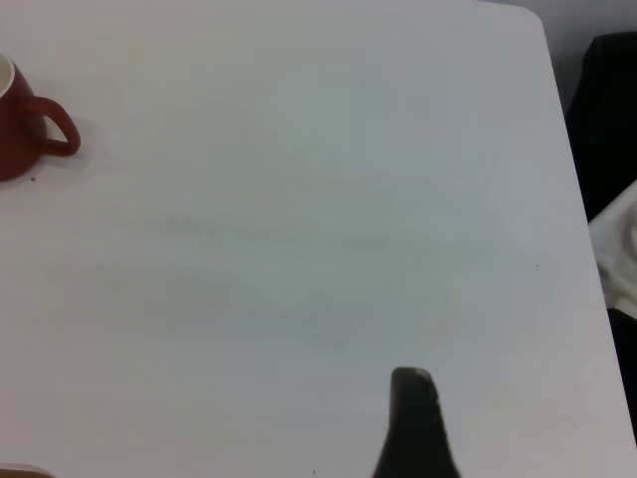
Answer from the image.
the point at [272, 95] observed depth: 59.9 centimeters
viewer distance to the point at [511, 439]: 45.0 centimeters
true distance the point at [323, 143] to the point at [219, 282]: 17.4 centimeters
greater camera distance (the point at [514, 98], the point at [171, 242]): the point at [514, 98]
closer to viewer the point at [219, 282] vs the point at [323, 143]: the point at [219, 282]
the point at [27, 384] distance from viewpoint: 43.6 centimeters
